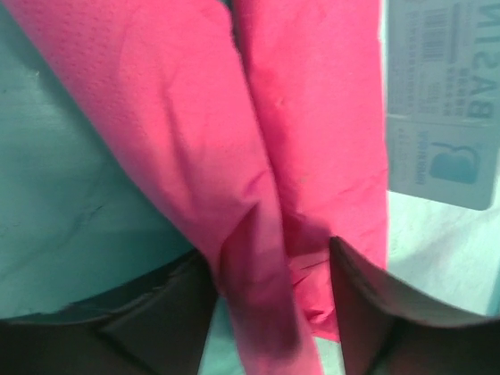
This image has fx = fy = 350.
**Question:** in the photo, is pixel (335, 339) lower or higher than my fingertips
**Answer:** lower

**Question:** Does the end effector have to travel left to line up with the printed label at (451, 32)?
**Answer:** no

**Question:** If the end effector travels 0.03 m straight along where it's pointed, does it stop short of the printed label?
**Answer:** yes

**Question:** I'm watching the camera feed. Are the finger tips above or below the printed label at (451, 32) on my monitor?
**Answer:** below

